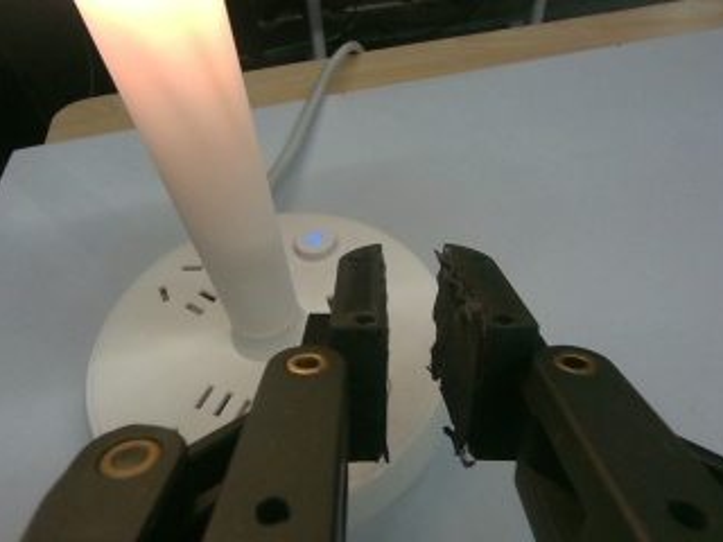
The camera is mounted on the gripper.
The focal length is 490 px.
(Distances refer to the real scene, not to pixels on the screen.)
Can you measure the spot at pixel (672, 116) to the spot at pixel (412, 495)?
About 26.2 centimetres, straight-line.
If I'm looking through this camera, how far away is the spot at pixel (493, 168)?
About 25.7 centimetres from the camera.
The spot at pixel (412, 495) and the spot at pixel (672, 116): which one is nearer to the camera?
The spot at pixel (412, 495), I think.
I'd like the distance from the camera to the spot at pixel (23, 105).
Maybe 118.3 centimetres.
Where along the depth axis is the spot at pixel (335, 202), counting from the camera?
Its depth is about 24.7 centimetres.
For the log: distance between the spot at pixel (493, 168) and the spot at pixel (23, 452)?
The distance is about 23.6 centimetres.
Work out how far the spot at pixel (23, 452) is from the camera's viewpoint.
It's about 16.8 centimetres away.
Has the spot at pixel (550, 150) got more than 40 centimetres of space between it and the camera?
no
